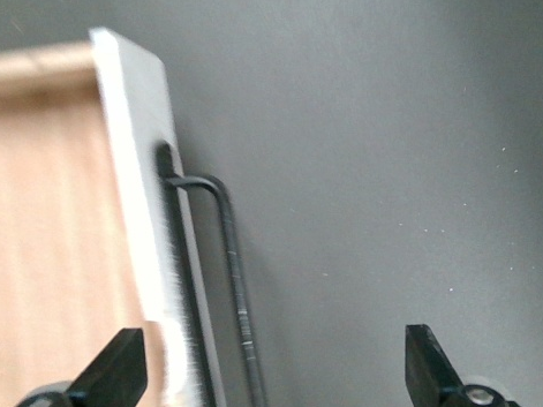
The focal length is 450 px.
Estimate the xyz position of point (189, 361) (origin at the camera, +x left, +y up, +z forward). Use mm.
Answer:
(44, -87, 252)

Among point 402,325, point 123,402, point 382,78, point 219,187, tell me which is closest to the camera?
point 123,402

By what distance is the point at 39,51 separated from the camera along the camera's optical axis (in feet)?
1.317

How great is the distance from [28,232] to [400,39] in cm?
31.9

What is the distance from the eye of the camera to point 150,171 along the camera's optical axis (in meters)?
0.235

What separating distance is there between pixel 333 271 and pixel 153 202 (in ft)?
0.722

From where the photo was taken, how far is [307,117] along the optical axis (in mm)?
390

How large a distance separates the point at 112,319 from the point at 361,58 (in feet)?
0.923

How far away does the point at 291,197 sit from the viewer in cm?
40.2

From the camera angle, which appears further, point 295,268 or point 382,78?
point 295,268

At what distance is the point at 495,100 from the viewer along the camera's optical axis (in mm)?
373

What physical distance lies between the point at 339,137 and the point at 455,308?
0.627ft

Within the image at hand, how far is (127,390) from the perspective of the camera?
0.141 m

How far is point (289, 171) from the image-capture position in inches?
15.69

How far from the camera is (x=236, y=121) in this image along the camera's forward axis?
15.58 inches

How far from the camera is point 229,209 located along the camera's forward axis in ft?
0.857

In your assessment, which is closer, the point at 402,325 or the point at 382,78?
the point at 382,78

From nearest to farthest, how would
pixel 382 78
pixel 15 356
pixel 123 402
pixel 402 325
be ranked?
pixel 123 402, pixel 15 356, pixel 382 78, pixel 402 325

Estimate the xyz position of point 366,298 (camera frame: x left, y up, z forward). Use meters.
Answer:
(-0.088, -0.087, 0.410)

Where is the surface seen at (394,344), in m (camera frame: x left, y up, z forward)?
(-0.116, -0.132, 0.415)

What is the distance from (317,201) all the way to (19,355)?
0.815ft

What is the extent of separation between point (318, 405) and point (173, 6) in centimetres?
38.8

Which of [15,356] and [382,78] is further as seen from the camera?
[382,78]
